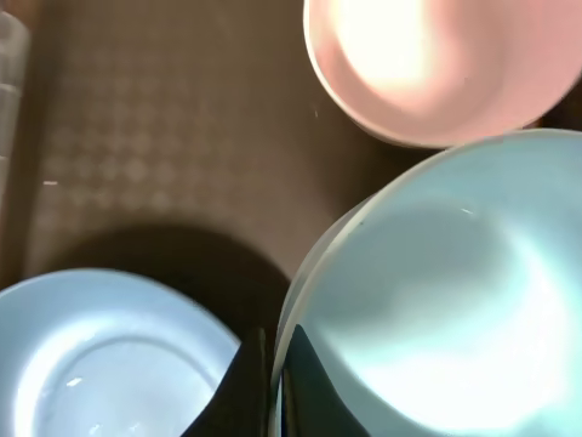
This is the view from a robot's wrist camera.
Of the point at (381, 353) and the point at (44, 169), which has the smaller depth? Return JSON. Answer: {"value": "point at (381, 353)"}
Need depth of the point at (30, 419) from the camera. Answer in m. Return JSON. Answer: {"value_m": 0.214}
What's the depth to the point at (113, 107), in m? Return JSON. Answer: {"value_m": 0.234}
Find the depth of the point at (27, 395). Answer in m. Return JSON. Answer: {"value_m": 0.212}
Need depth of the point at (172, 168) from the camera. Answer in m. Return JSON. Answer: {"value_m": 0.228}
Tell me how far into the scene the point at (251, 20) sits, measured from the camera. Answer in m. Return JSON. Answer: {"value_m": 0.227}
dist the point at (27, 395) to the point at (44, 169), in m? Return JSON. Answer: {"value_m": 0.133}
